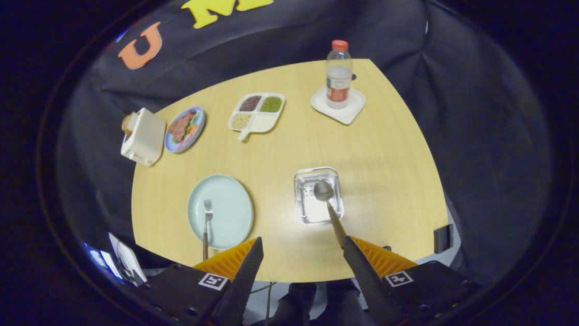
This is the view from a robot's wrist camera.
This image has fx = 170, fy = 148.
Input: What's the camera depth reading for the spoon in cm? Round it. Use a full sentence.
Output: The distance between the lens and the spoon is 31 centimeters.
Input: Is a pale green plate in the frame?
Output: Yep.
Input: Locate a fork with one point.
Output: <208, 216>
